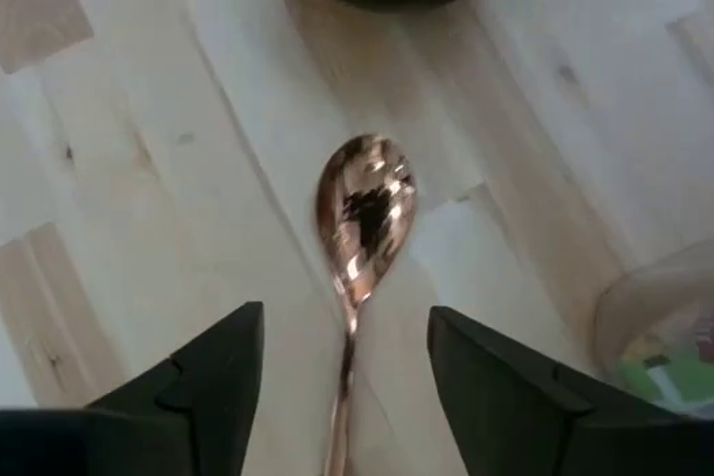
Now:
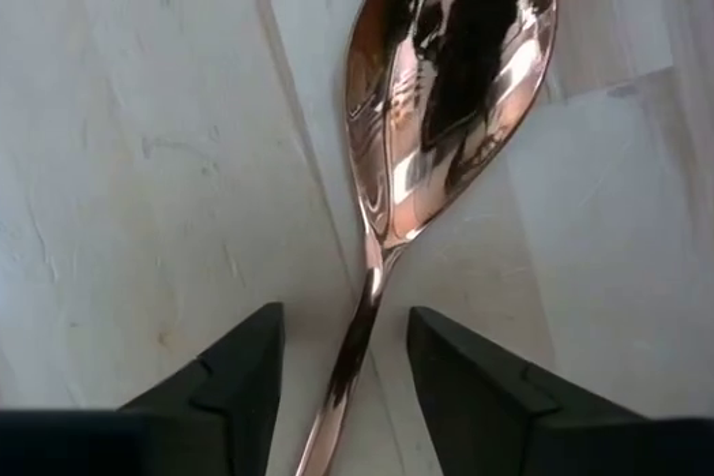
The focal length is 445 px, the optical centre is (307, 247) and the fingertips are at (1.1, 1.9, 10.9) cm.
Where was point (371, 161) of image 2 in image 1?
[340, 262]
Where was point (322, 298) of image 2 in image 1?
[322, 338]
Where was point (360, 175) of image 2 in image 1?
[335, 267]
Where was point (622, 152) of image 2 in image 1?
[469, 229]
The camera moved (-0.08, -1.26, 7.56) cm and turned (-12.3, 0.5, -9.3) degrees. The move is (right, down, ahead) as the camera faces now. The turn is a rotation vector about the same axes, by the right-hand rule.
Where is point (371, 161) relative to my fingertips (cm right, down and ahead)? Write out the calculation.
Same point in image 1: (340, 262)
Lens distortion: small
Corrected for the turn = (340, 262) rotated by (12.3, -0.5, 9.3) degrees = (341, 171)
Shift in x = 341 - 371 = -30 px
Pixels from centre = 341 - 307 = 34 px
Depth = (focal length · move right - pixels from centre · move ahead) / shift = (445 · (-0.08) - 34 · 7.56) / (-30) = (-35.6 - 257.04) / (-30) = -292.64 / (-30) = 9.8 cm
Right of the camera = (x - centre x) · depth / focal length = (371 - 307) · 9.8 / 445 = 1.4 cm
Down from the camera = (y - centre y) · depth / focal length = (161 - 247) · 9.8 / 445 = -1.9 cm
From the fingertips = (right, down, depth) - fingertips = (1.4, -1.9, 9.8) - (1.1, 1.9, 10.9) = (0.3, -3.8, -1.1) cm
Between the fingers? no
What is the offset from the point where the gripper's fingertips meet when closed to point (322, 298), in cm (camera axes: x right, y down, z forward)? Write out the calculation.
Same point in image 1: (322, 338)
Lens distortion: small
Corrected for the turn = (322, 338) rotated by (12.3, -0.5, 9.3) degrees = (311, 243)
Shift in y = 243 - 298 = -55 px
Pixels from centre = 243 - 247 = -4 px
Depth = (focal length · move down - pixels from centre · move ahead) / shift = (445 · (-1.26) - (-4) · 7.56) / (-55) = (-560.7 - (-30.24)) / (-55) = -530.46 / (-55) = 9.6 cm
Right of the camera = (x - centre x) · depth / focal length = (322 - 307) · 9.6 / 445 = 0.3 cm
Down from the camera = (y - centre y) · depth / focal length = (298 - 247) · 9.6 / 445 = 1.1 cm
From the fingertips = (right, down, depth) - fingertips = (0.3, 1.1, 9.6) - (1.1, 1.9, 10.9) = (-0.8, -0.8, -1.3) cm
Between the fingers? maybe
